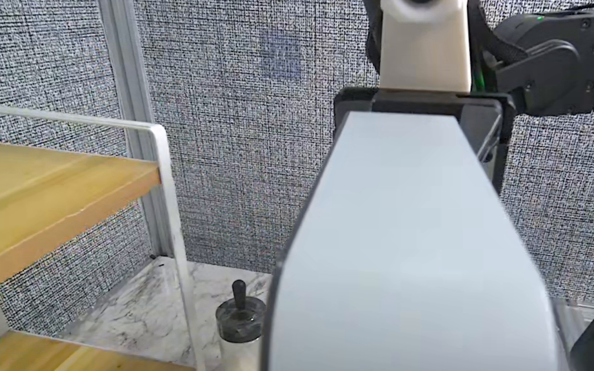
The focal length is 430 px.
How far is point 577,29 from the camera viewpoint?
29.6 centimetres

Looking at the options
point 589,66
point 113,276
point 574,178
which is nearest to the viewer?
point 589,66

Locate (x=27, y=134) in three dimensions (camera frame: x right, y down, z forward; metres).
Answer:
(-0.370, -0.057, 0.679)

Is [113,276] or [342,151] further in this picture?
[113,276]

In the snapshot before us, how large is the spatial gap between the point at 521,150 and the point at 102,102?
2.263 ft

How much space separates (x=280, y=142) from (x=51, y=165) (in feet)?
1.69

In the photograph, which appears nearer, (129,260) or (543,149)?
(543,149)

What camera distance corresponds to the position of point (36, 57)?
0.69m

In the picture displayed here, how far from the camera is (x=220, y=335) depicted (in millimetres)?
512

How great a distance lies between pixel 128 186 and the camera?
272 mm

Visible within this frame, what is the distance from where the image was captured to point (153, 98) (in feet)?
2.79

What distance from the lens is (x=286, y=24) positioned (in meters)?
0.74

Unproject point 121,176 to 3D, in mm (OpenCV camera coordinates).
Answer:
(-104, -2, 283)

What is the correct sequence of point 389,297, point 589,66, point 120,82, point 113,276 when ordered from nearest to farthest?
point 389,297 → point 589,66 → point 113,276 → point 120,82

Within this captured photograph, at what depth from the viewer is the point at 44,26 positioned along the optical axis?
701mm

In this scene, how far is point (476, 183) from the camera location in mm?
76

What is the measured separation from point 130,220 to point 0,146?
559 mm

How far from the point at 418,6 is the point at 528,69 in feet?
0.43

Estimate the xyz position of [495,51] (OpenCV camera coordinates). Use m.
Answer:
(0.134, -0.083, 0.296)

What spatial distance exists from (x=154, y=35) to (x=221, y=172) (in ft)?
0.76

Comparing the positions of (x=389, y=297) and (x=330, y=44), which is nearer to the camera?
(x=389, y=297)

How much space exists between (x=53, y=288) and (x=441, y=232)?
77.8cm

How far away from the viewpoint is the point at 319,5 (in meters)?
0.71
